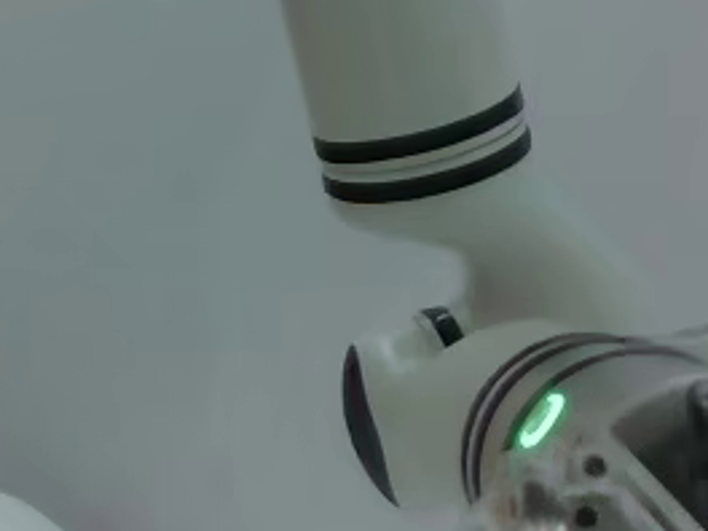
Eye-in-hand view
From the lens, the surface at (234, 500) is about 71 centimeters away.
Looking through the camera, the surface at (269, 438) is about 71 centimeters away.
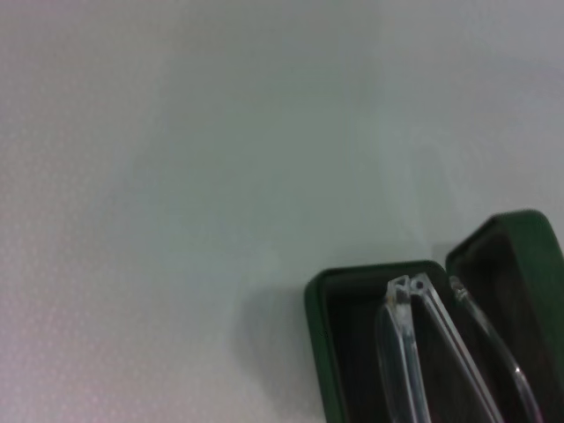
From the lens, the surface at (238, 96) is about 26 centimeters away.
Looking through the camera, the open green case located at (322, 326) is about 22 centimeters away.
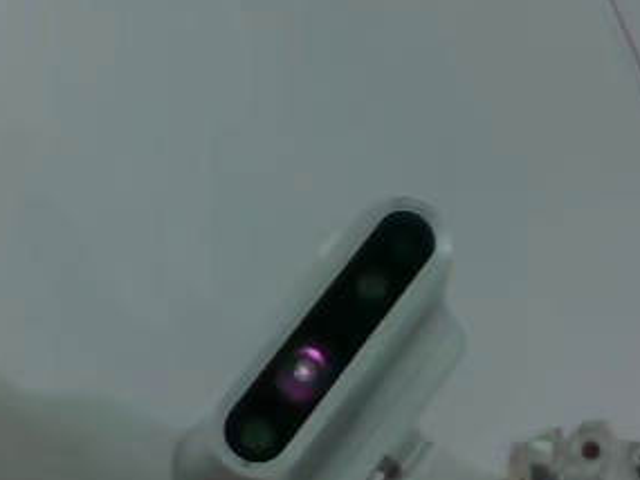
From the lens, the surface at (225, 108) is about 69 centimeters away.
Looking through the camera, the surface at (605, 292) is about 67 centimeters away.
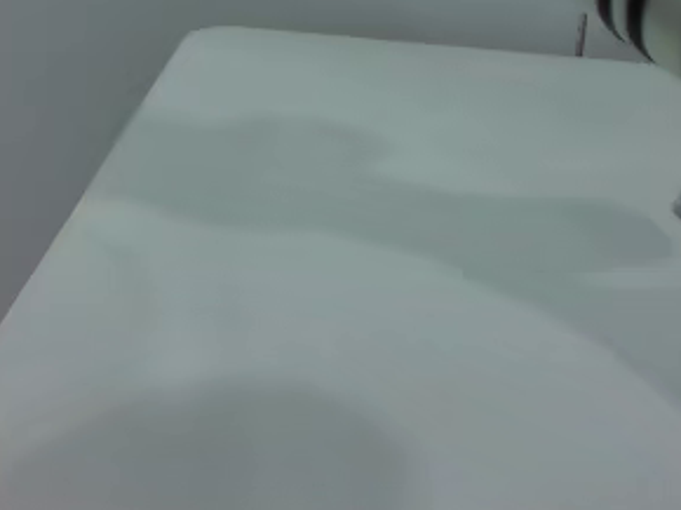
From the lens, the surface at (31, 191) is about 89 centimeters away.
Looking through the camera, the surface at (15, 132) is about 87 centimeters away.
